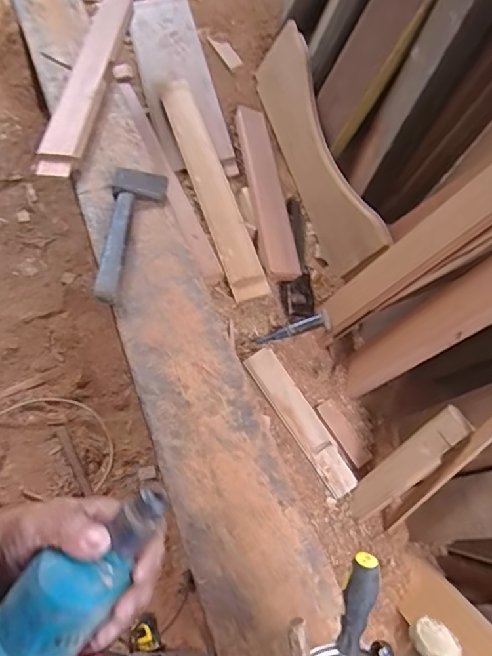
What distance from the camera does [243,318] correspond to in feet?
4.09

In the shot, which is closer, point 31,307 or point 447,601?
point 447,601

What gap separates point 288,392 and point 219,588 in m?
0.51

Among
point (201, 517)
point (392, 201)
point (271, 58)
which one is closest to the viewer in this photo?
point (201, 517)

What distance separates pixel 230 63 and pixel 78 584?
154.0 centimetres

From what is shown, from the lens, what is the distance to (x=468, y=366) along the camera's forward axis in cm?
100.9

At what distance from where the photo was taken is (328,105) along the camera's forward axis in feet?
4.45

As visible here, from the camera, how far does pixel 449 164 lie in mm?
1149

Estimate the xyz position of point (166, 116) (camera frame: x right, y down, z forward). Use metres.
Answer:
(-0.220, -0.590, 1.435)

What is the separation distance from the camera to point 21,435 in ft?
4.78

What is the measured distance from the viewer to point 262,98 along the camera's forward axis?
1490 mm

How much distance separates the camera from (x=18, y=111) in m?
2.15

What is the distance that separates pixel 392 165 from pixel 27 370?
1.18m

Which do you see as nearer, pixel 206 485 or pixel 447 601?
pixel 206 485

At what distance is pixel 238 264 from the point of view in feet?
4.17

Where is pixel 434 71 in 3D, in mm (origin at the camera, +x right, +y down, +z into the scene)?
(379, -517, 1035)

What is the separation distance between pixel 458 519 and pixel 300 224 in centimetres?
82.0

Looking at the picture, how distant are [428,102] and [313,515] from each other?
0.92 metres

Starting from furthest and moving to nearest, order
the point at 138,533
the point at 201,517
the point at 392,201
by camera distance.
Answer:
the point at 392,201, the point at 201,517, the point at 138,533

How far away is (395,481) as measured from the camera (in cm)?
104.4

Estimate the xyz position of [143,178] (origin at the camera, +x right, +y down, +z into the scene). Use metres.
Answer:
(-0.215, -0.313, 1.080)

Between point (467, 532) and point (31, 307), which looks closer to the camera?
point (467, 532)

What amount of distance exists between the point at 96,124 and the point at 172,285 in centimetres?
47.7
